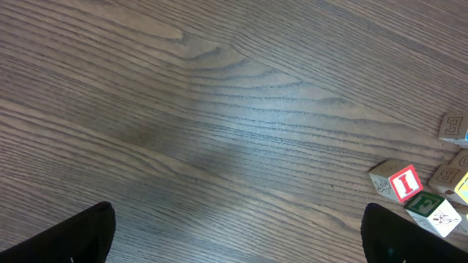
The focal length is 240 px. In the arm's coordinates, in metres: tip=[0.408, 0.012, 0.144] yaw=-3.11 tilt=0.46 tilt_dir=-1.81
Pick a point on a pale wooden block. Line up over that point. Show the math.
Pale wooden block: pixel (393, 175)
Spot straight below the gripper: (214, 163)
Gap right in the picture ≈ 0.178 m
Gap up in the picture ≈ -0.009 m
Picture right, in the arm's axes = (cos(yaw), sin(yaw)) = (cos(-3.11), sin(-3.11)) = (-1.000, -0.032)
Picture up, in the arm's axes = (-sin(yaw), cos(yaw)) = (0.032, -1.000)
Move = gap right × picture right + gap up × picture up = 0.178 × (-1.000, -0.032) + (-0.009) × (0.032, -1.000) = (-0.178, 0.003) m
Goal = tip + move = (0.408, 0.012) + (-0.178, 0.003) = (0.230, 0.015) m
Length of the move = √((-0.178)² + 0.003²) = 0.178 m
Lined up to begin with (within 0.02 m)? 0.178 ≥ 0.02, so no
